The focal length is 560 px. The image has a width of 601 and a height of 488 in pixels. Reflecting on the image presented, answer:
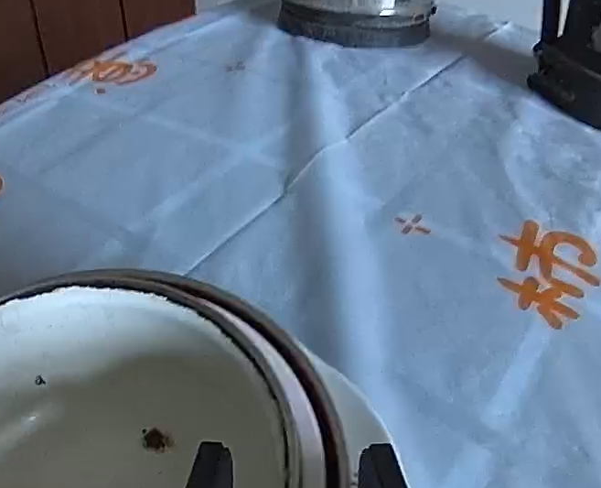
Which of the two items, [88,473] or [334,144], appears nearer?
[88,473]

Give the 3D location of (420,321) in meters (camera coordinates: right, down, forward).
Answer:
(0.055, 0.035, 0.254)

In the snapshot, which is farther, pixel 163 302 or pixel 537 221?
pixel 537 221

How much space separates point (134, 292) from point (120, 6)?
7.484 feet

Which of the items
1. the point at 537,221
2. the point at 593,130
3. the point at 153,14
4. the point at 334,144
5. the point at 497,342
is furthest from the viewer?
the point at 153,14

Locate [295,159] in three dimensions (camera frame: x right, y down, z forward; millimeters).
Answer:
(-3, -54, 357)

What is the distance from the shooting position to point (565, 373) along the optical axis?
0.761ft

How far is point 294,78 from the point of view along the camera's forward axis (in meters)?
0.451

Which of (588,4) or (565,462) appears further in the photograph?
(588,4)

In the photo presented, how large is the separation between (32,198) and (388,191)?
222 millimetres

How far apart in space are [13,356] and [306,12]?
47.1 centimetres

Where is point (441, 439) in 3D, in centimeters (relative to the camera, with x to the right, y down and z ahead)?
(5.6, 7.6, 20.7)

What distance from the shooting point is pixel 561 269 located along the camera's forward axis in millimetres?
284

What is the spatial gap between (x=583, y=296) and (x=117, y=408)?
0.235m

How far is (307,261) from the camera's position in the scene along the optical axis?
0.931ft

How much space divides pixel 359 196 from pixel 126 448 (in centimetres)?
21.6

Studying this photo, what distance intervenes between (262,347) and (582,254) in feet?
0.783

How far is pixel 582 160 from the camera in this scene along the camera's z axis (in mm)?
374

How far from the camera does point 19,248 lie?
0.293 m

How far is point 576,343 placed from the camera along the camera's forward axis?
245 millimetres

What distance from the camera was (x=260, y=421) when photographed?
12.3 centimetres

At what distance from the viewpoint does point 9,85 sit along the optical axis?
182.1cm

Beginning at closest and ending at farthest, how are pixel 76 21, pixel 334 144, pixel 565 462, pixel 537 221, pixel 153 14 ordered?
1. pixel 565 462
2. pixel 537 221
3. pixel 334 144
4. pixel 76 21
5. pixel 153 14
